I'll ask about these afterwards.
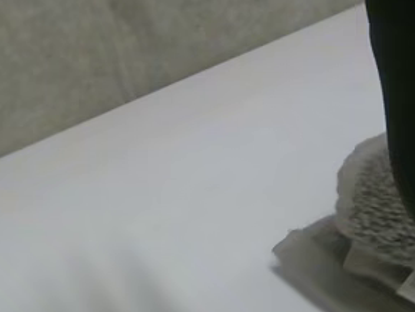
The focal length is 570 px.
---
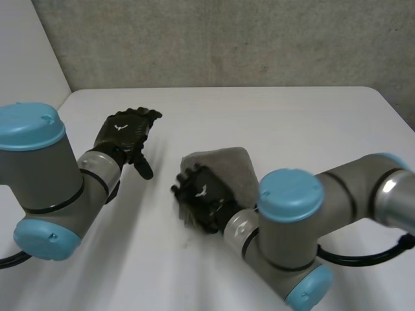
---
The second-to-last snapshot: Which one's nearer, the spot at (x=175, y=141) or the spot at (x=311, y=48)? The spot at (x=175, y=141)
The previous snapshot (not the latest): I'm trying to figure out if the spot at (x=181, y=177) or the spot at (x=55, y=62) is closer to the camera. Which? The spot at (x=181, y=177)
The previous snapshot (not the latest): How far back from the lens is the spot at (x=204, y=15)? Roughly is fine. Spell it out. Seventy-one centimetres
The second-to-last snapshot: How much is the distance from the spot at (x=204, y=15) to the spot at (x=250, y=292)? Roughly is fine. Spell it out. Forty-eight centimetres
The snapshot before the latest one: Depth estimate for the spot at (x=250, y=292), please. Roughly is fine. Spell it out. Thirty centimetres
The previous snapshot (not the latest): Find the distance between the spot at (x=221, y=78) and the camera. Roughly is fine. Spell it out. Sixty-six centimetres
